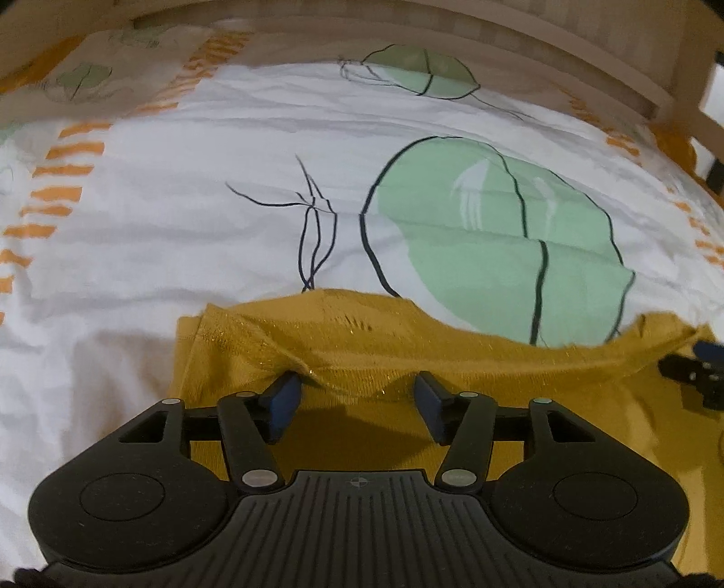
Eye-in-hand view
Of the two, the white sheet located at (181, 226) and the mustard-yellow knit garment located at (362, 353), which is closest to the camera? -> the mustard-yellow knit garment
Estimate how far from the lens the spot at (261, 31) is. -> about 612 millimetres
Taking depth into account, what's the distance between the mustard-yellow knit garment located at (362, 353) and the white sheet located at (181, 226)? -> about 163 millimetres
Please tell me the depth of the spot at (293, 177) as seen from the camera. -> about 259 millimetres
